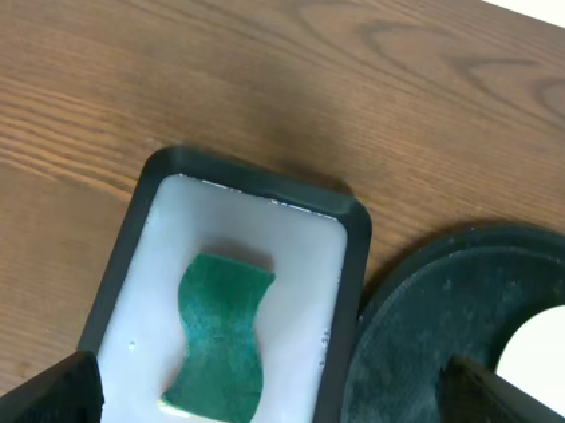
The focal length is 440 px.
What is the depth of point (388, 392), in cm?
35.0
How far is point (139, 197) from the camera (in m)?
0.343
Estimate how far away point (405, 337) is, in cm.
36.5
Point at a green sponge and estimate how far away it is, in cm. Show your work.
Location: (216, 390)
Endpoints: (208, 416), (232, 260)
Size in pixels = √((232 − 208)² + (416 − 260)²) = 158 px
Physical size ≈ 11.2 cm
Depth = focal length × physical size / size in pixels = 440 × 11.2 / 158 = 31.2 cm
